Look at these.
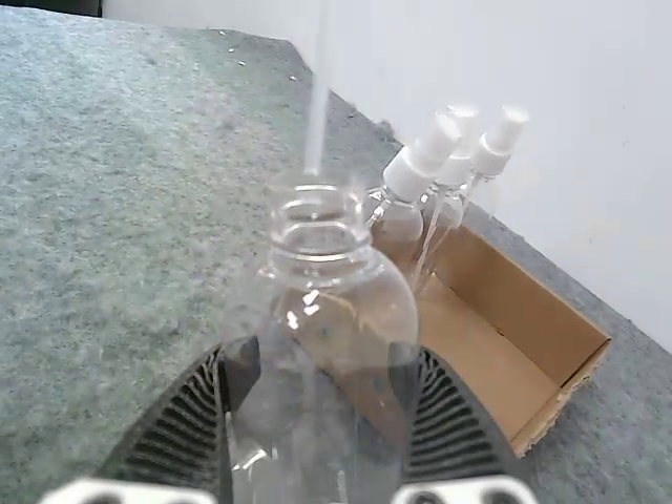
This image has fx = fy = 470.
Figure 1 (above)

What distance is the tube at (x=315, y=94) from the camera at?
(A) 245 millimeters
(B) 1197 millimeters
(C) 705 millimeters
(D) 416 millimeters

C

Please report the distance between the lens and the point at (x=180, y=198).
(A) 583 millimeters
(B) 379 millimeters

B

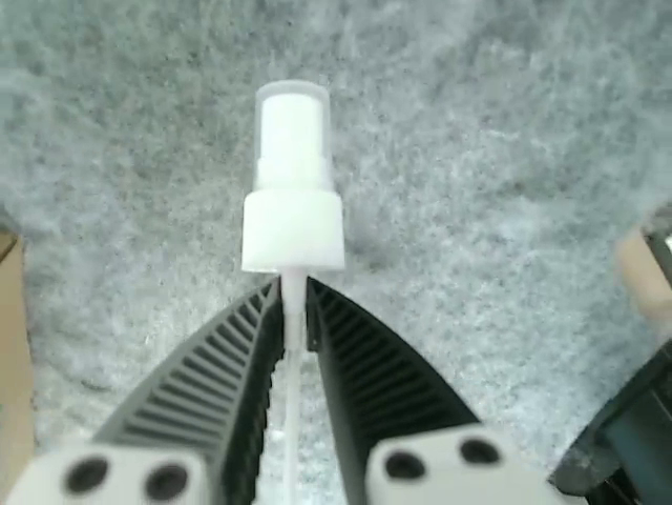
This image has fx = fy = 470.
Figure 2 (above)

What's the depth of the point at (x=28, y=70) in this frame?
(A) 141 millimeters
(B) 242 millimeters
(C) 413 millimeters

A

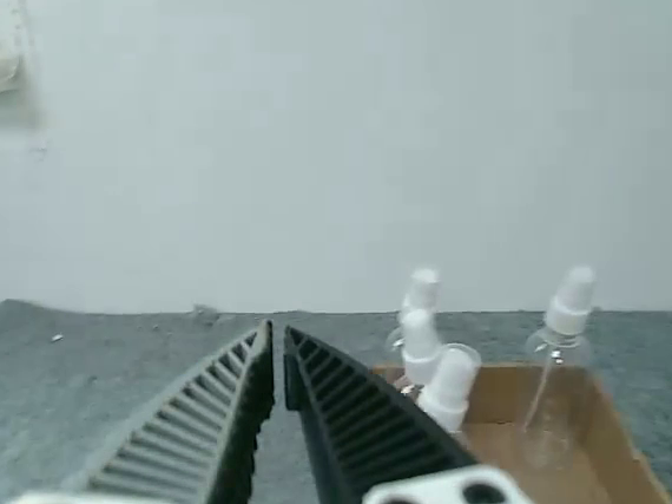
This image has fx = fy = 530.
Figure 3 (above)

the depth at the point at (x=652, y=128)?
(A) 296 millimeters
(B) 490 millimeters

B

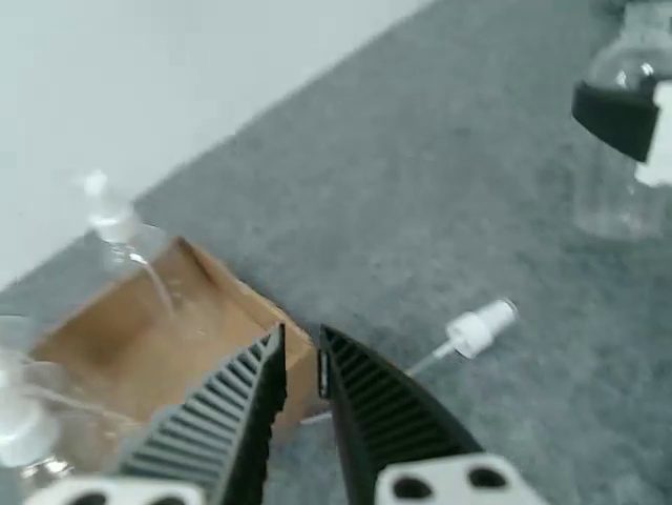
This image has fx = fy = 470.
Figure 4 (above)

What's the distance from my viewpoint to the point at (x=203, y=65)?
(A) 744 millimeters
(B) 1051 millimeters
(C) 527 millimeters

C

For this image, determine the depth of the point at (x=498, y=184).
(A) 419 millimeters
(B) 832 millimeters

A

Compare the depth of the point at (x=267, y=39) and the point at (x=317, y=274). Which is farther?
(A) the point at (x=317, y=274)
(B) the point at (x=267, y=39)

B

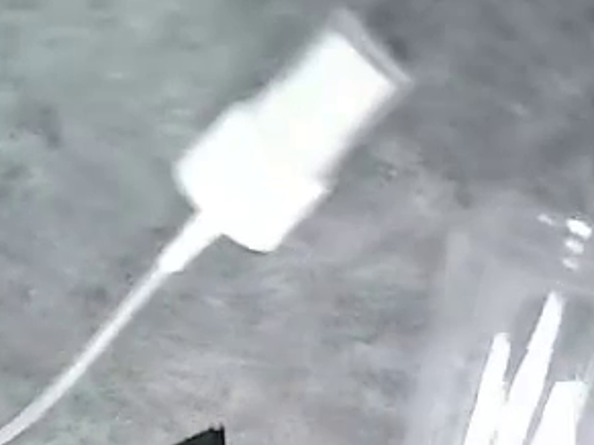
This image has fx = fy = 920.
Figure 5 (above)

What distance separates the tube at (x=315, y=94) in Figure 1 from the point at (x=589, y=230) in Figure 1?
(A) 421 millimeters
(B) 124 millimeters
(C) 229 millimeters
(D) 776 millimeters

A

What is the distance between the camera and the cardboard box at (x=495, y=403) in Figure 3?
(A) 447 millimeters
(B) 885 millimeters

A

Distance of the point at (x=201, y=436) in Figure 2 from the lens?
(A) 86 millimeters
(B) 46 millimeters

A

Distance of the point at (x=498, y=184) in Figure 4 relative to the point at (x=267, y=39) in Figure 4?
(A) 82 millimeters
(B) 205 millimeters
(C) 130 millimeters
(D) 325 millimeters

D

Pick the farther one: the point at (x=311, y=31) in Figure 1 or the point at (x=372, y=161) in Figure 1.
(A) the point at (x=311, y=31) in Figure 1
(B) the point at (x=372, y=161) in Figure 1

A

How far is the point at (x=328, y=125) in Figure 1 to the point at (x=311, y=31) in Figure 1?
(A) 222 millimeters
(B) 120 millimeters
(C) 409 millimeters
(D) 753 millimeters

A

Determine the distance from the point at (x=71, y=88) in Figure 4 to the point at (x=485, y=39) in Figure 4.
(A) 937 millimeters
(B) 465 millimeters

B

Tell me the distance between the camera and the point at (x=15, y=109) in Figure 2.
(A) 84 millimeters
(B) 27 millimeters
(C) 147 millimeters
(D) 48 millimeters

C

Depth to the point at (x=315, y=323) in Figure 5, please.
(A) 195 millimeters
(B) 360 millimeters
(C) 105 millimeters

A

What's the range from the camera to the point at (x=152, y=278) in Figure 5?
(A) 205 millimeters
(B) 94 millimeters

A

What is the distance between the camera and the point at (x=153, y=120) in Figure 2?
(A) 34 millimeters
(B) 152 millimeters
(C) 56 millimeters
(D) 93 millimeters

B

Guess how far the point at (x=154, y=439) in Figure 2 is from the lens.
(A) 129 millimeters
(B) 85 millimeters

B

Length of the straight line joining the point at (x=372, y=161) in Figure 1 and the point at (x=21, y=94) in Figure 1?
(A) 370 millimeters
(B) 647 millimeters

A

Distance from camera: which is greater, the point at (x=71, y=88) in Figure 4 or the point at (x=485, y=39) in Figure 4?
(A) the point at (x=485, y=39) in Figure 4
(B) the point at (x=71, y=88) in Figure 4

A

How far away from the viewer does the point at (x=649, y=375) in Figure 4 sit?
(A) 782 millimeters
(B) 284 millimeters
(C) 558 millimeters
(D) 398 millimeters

B

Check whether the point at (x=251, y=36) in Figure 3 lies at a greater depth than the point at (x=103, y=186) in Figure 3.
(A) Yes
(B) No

B

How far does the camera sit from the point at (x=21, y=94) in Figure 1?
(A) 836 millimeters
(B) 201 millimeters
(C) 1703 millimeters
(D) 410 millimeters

D

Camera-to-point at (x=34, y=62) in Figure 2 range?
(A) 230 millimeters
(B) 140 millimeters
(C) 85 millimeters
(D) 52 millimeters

B

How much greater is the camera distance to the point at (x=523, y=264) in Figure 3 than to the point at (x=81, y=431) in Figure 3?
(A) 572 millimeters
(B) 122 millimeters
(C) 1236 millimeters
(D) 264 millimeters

B

